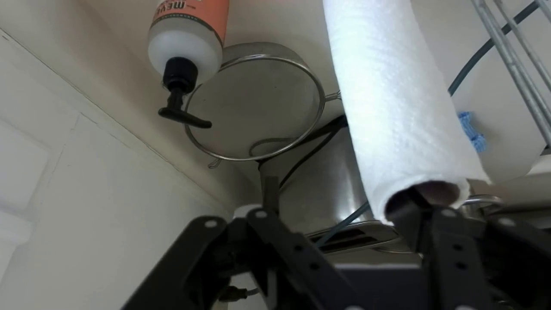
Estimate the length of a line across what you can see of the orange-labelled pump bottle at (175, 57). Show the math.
Real span ≈ 6.0 cm
Endpoints: (148, 54), (221, 64)
Span in the image = sqrt((221 - 148)^2 + (64 - 54)^2) = 74 px
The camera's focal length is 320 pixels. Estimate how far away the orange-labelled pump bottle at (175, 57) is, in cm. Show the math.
Depth = focal length * real span / span in the image = 320 * 6.0 / 74 = 25.9 cm
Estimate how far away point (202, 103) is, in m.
0.443
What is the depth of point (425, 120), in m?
0.143
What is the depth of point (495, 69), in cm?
44.3
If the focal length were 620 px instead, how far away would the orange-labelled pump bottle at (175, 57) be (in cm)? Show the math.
Depth = focal length * real span / span in the image = 620 * 6.0 / 74 = 50.3 cm
